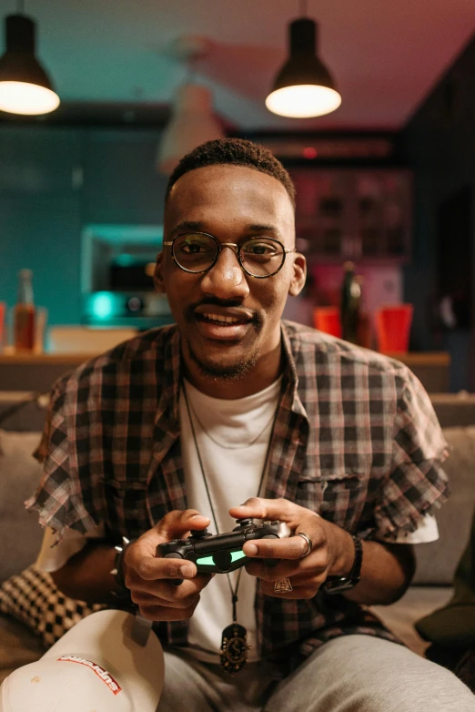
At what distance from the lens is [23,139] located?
495cm

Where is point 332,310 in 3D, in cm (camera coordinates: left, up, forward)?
(-41, 19, 277)

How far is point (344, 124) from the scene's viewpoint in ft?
16.9

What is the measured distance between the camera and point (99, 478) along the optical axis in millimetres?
1076

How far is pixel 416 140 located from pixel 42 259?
9.73ft

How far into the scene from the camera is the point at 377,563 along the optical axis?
103cm

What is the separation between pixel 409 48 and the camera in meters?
3.69

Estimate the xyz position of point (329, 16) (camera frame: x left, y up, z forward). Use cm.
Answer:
(-46, 171, 327)

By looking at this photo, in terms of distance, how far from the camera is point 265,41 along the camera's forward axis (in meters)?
3.61

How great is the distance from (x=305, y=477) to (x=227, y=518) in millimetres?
144

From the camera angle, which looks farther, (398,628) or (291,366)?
(398,628)

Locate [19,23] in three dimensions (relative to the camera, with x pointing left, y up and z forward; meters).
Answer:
(0.86, 1.31, 2.56)

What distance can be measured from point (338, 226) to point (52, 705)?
4.66 meters

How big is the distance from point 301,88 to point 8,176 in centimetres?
305

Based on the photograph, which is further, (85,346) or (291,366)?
(85,346)

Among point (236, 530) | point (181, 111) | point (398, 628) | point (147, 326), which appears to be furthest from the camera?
point (147, 326)

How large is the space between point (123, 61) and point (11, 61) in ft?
5.37

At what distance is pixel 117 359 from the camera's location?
1.14 metres

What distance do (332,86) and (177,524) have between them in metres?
2.30

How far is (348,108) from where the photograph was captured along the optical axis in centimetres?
480

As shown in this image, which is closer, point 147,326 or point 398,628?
point 398,628

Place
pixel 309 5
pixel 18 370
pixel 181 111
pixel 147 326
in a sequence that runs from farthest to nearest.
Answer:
pixel 147 326
pixel 181 111
pixel 309 5
pixel 18 370

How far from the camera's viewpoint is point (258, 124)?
5.12 metres
